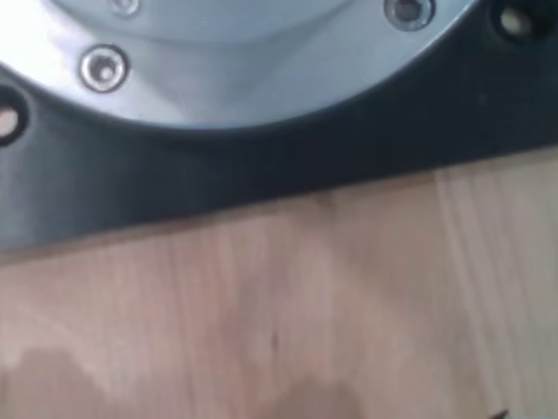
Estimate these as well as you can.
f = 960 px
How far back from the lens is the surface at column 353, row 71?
roughly 15.9 cm
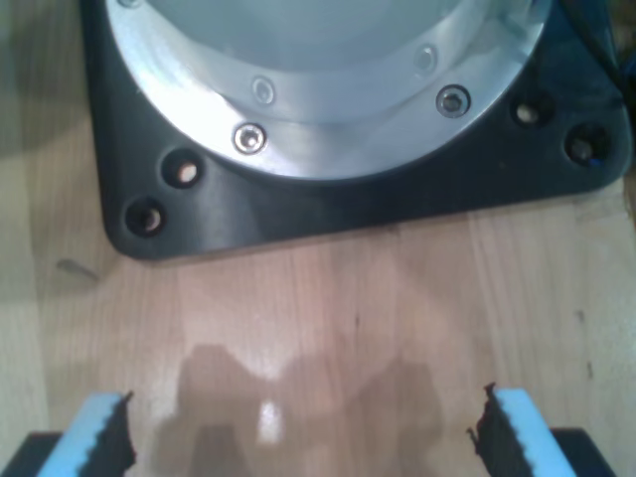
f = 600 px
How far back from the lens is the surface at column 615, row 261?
roughly 16.3 cm
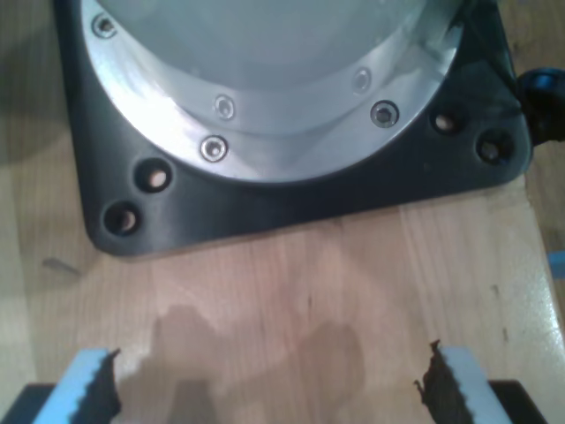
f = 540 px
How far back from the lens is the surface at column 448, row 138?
roughly 17.3 cm
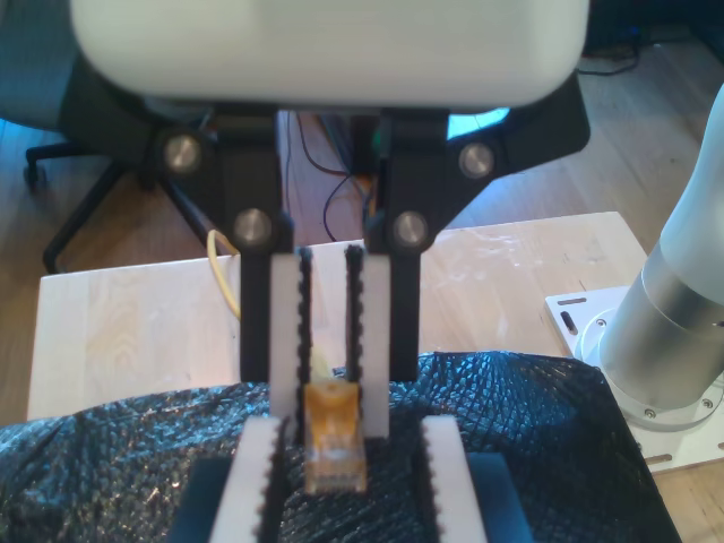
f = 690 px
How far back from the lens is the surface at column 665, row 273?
roughly 50.6 cm
